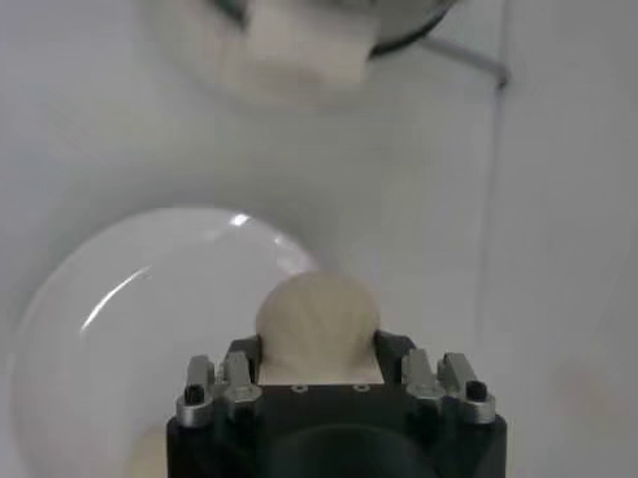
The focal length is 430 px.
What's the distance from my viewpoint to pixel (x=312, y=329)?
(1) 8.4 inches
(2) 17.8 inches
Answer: 1
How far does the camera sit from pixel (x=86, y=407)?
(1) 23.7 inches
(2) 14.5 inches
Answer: 2
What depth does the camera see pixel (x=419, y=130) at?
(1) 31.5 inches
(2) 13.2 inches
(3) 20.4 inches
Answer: 3
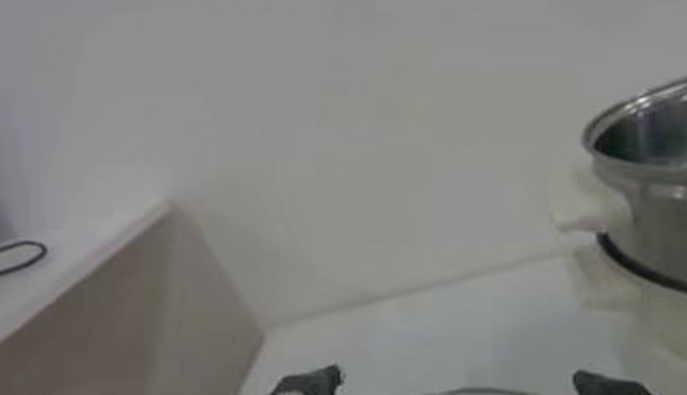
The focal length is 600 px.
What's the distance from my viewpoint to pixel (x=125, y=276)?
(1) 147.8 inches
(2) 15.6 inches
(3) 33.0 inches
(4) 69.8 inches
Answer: 3
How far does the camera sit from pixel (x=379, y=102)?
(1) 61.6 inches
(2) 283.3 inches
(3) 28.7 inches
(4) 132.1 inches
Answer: 3
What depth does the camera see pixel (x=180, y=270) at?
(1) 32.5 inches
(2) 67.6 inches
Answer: 1
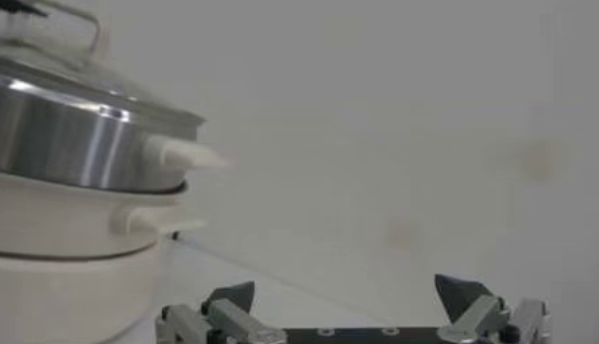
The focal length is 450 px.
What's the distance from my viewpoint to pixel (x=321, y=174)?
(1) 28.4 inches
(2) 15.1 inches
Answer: 1
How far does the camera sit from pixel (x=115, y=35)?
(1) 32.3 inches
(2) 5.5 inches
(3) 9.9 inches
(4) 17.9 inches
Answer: 1
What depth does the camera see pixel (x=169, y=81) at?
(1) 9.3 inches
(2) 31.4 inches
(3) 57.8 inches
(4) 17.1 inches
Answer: 2
